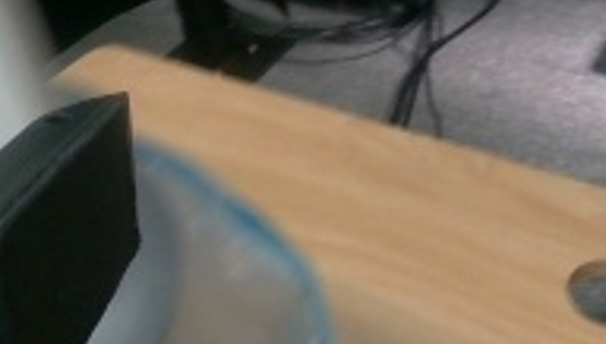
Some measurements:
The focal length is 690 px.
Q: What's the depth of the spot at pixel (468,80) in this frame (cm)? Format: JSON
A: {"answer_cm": 163.5}
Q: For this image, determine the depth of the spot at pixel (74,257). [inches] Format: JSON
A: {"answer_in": 3.2}
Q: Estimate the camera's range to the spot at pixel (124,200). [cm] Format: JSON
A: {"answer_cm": 9.6}
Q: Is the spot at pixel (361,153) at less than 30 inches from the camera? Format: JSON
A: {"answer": true}
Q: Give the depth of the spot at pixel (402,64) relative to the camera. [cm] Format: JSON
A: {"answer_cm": 171.2}
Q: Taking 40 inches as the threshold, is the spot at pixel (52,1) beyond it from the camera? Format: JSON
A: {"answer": true}
